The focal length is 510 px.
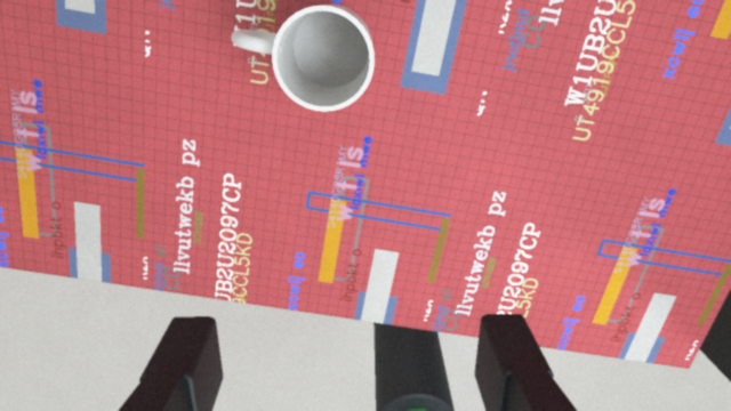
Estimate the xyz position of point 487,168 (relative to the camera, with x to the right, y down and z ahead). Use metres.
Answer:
(0.112, -0.034, 0.467)

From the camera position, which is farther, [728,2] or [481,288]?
[481,288]

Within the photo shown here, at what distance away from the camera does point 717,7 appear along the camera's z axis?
16.30 inches

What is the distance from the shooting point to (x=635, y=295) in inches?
20.39

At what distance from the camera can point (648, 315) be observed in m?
0.527

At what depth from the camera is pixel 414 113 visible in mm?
447

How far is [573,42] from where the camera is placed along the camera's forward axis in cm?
42.5

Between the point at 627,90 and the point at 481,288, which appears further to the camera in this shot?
the point at 481,288

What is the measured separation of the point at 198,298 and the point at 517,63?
3.601 ft

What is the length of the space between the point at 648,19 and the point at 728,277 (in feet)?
0.914

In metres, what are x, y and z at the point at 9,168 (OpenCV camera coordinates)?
(-0.329, -0.034, 0.467)

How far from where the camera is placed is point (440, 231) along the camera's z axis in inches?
19.33

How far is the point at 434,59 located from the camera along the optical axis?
1.411ft

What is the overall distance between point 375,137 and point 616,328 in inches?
12.94

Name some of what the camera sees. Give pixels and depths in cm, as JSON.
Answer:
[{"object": "mug", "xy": [318, 55], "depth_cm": 42.5}]

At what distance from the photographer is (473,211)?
0.483 meters

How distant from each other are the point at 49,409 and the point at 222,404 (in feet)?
1.624
